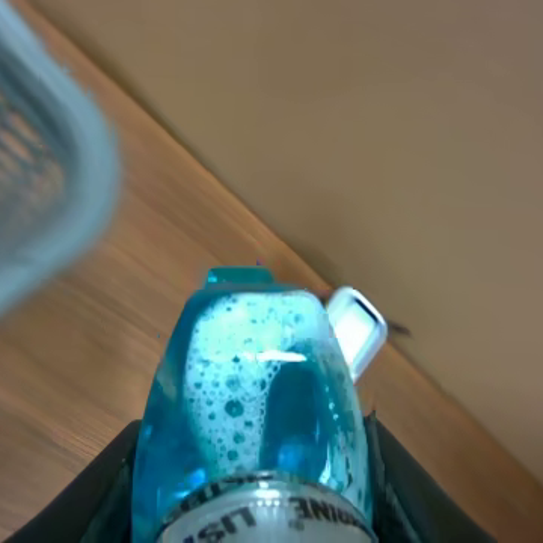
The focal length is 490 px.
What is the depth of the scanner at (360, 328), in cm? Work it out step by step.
Physical span ≈ 10.5 cm
Edges: (344, 287), (372, 359)
Span in pixels = sqrt((372 - 344)^2 + (359 - 287)^2) = 77 px
Distance from the camera = focal length * physical span / span in pixels = 490 * 10.5 / 77 = 66.8 cm
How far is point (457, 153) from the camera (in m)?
0.50
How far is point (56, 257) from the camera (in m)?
0.25
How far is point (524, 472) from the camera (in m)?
0.90
